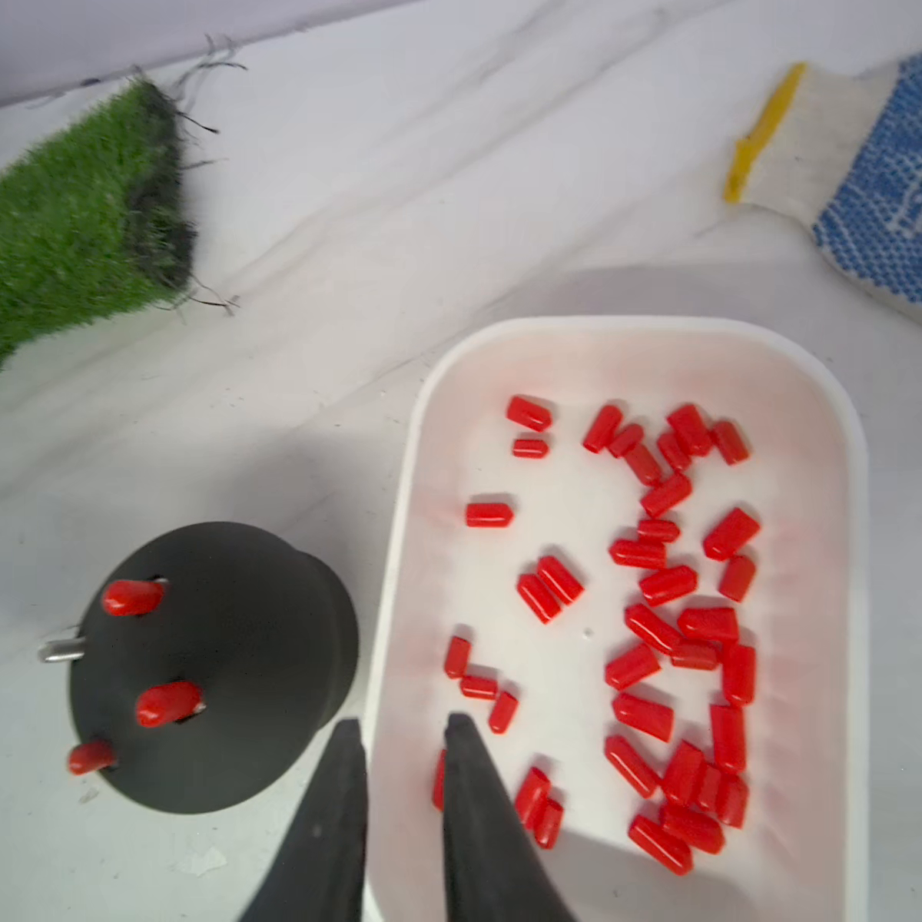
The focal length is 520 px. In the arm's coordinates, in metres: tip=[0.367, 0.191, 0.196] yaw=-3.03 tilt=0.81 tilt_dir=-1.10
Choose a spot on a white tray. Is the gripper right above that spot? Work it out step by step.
White tray: at (787, 869)
Where the gripper would land: (522, 661)
Offset right in the image ≈ 0.092 m
Offset up in the image ≈ -0.060 m
Image right, in the arm's axes = (cos(yaw), sin(yaw)) = (cos(-3.03), sin(-3.03)) = (-0.994, -0.111)
Image up, in the arm's axes = (-sin(yaw), cos(yaw)) = (0.111, -0.994)
Move = offset right × image right + offset up × image up = 0.092 × (-0.994, -0.111) + (-0.060) × (0.111, -0.994) = (-0.098, 0.049) m
Target = tip + move = (0.367, 0.191) + (-0.098, 0.049) = (0.269, 0.240) m
Distance to move = √((-0.098)² + 0.049²) = 0.110 m
Lined up (within 0.02 m)? 0.110 ≥ 0.02, so no
